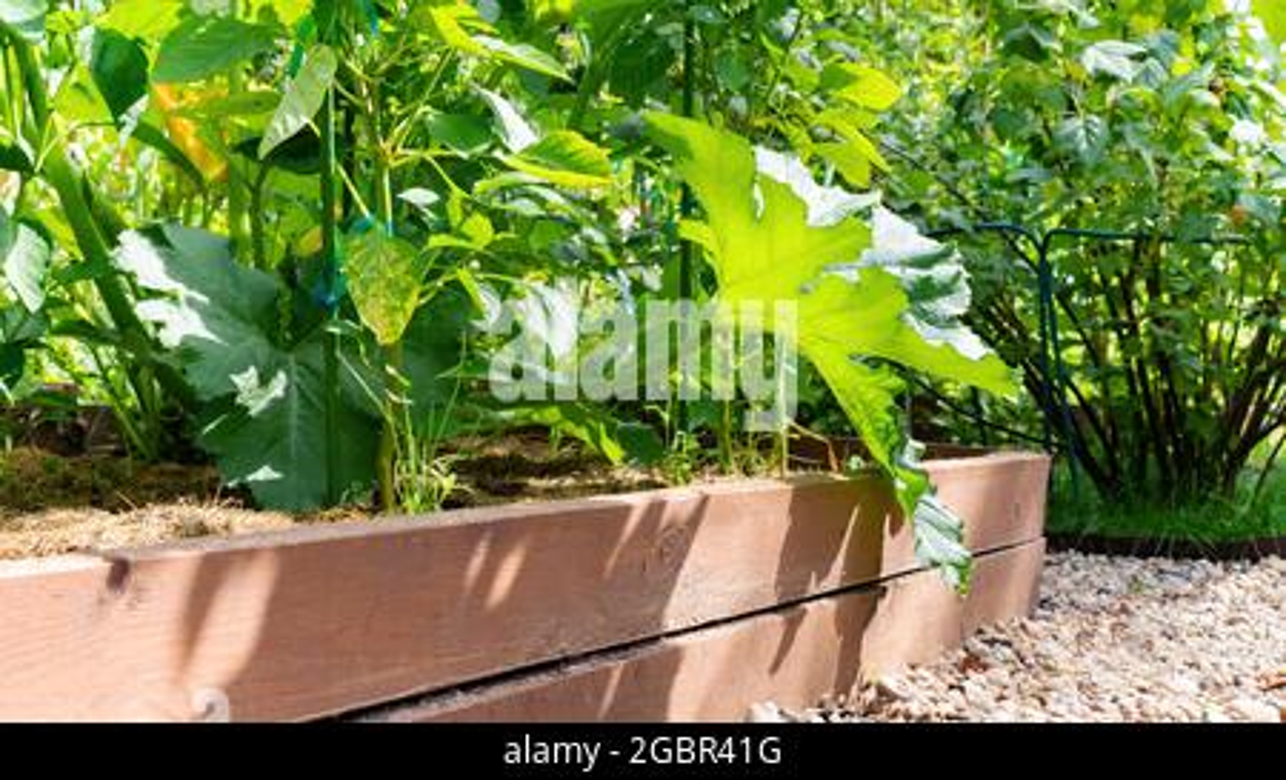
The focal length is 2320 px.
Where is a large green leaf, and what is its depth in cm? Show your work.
Pixel: (827, 304)
Edges: (667, 115), (964, 578)
Span in the image = √((964 − 667)² + (578 − 115)²) = 550 px
Physical span ≈ 47.9 cm
Distance = focal length × physical span / span in the image = 2320 × 47.9 / 550 = 202.1 cm
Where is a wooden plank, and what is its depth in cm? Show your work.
Pixel: (753, 658)
Edges: (370, 715), (1038, 584)
Span in the image = √((1038 − 370)² + (715 − 584)²) = 681 px
Physical span ≈ 61.1 cm
Distance = focal length × physical span / span in the image = 2320 × 61.1 / 681 = 208.2 cm
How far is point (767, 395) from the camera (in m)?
2.215
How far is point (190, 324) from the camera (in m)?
1.877
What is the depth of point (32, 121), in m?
1.948
